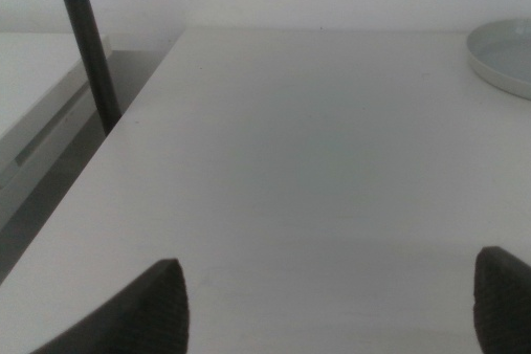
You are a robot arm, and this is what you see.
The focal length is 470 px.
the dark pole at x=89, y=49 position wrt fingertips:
19.2 cm left, 1.4 cm up, 30.3 cm forward
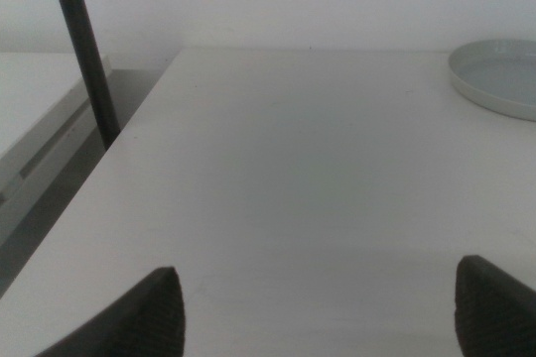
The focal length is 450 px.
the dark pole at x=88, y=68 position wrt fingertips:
19.3 cm left, 1.5 cm up, 30.2 cm forward
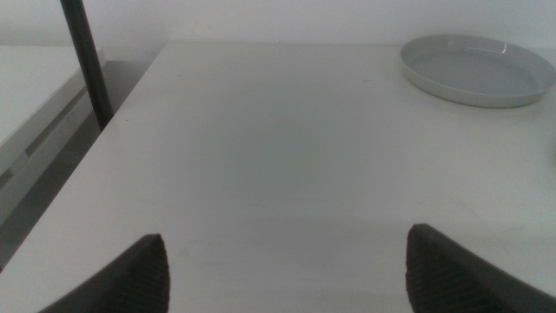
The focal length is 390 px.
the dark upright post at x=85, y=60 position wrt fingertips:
19.3 cm left, 1.4 cm up, 30.2 cm forward
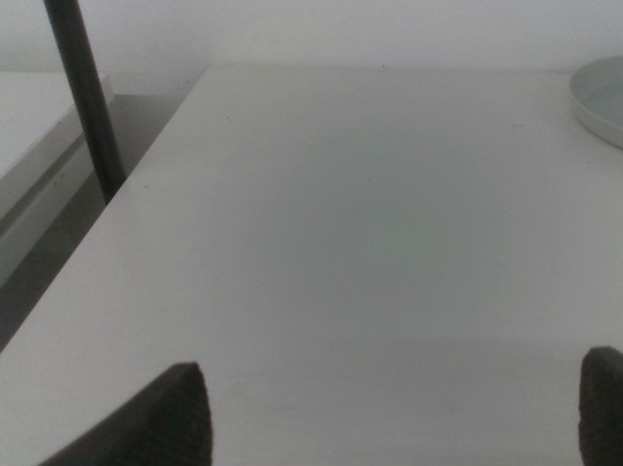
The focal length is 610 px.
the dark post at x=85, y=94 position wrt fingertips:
19.1 cm left, 1.4 cm up, 30.2 cm forward
